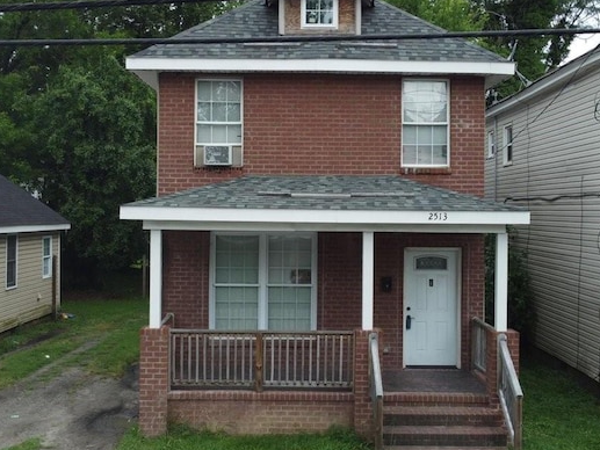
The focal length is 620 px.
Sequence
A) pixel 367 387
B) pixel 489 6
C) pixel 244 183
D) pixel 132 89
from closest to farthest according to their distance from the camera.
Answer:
pixel 367 387 → pixel 244 183 → pixel 132 89 → pixel 489 6

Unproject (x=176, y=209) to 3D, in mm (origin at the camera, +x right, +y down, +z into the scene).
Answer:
(-1783, -227, 8950)

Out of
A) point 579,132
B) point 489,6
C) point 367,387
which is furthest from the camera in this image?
point 489,6

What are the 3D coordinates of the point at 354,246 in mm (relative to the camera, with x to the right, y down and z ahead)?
(943, 371, 10622)

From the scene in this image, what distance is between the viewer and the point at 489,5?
108 ft

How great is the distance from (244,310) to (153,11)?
25.3 metres

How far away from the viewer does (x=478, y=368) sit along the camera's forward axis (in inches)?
391

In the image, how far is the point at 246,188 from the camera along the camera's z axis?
1013 cm

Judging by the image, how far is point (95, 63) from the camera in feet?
89.3

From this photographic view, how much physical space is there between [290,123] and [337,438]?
5360mm

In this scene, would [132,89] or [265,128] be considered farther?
[132,89]

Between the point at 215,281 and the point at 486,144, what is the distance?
10.9 metres

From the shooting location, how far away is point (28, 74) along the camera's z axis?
2744cm

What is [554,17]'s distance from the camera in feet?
109

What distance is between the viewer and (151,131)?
83.9ft

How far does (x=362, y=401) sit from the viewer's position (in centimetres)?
873

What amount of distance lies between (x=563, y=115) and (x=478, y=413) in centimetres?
735

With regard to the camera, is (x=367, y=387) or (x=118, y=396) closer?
(x=367, y=387)

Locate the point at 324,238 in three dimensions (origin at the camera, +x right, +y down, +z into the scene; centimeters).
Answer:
(42, 23, 1063)

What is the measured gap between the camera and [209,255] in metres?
10.6

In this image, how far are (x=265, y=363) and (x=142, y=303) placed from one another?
15177 mm

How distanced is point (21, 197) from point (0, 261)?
11.2 feet
